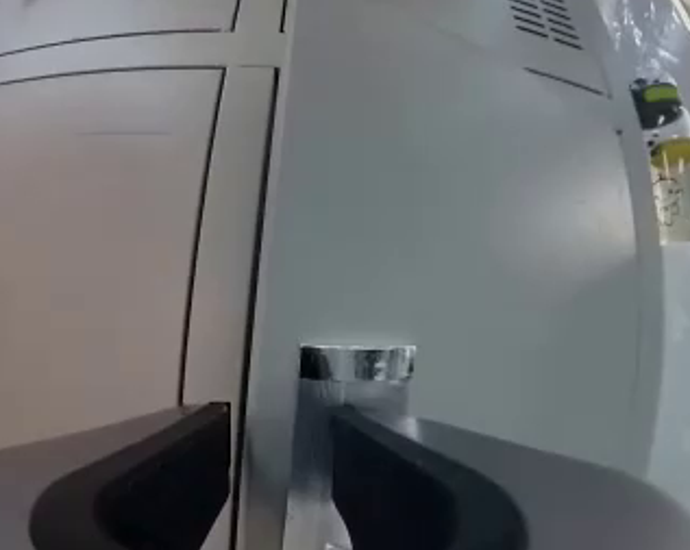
- I'd like to know which is nearer the camera: the surface at (133, 275) or the surface at (577, 381).
- That would be the surface at (133, 275).
- Is the camera more than 0.4 metres away from the surface at (210, 85)? Yes or no?
- No
- Has the surface at (445, 142) got more than 0.08 metres of space between it and the camera? Yes or no?
- Yes
- What depth does the camera see the surface at (453, 392) at (m)?
- Roughly 0.170 metres.
- How far apart, point to point, are the surface at (595, 314) and the surface at (133, 275) (m)?
- approx 0.274 metres
- At what distance from the camera does the surface at (35, 7) appear (m)?
- Looks like 0.144 metres.
- Any idea how far the surface at (210, 85) is from the surface at (453, 392) (m)?
- Approximately 0.220 metres.
